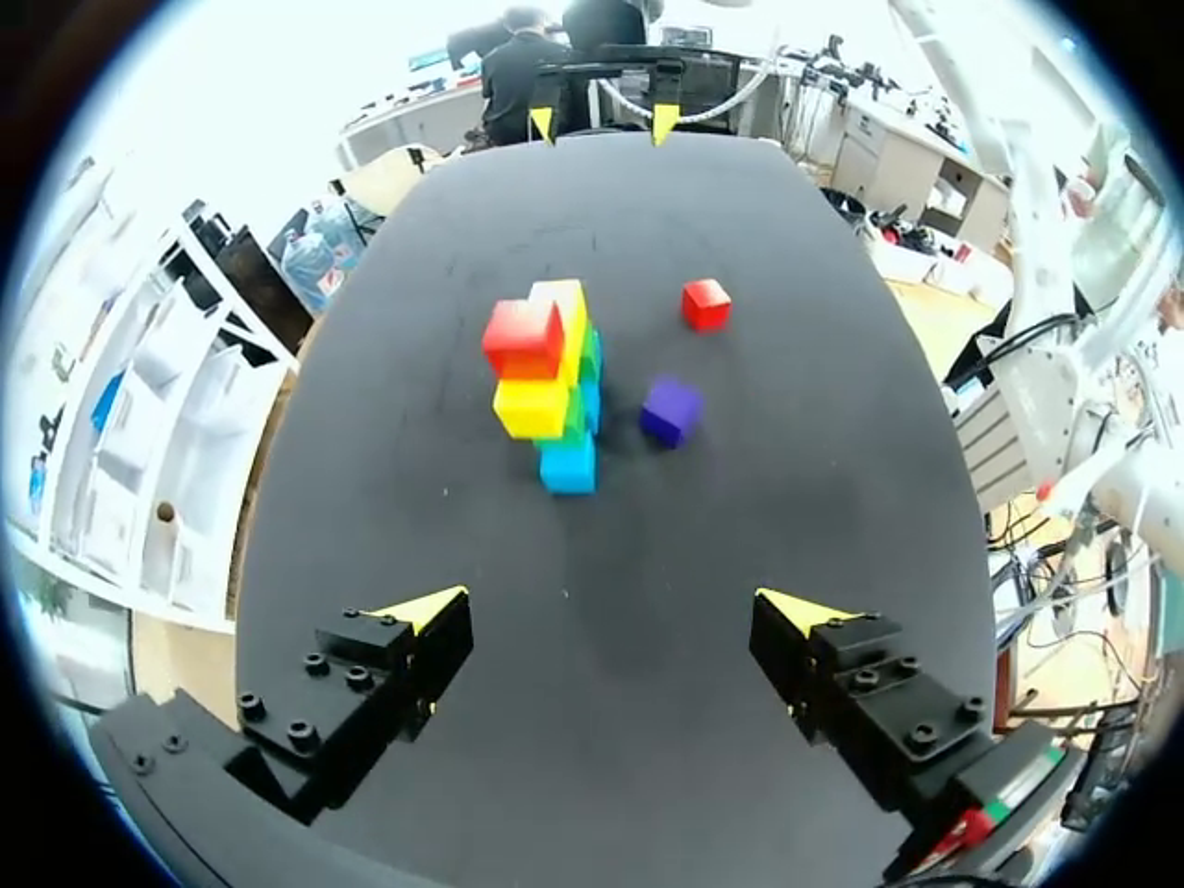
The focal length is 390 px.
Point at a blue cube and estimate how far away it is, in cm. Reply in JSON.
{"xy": [565, 463], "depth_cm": 23.6}
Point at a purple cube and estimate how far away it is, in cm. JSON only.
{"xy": [672, 407], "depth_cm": 24.8}
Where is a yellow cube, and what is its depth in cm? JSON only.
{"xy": [528, 406], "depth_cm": 18.5}
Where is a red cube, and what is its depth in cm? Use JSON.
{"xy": [705, 300], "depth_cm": 28.9}
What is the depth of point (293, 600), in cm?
22.8
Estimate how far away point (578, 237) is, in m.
0.39
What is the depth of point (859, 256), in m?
0.36
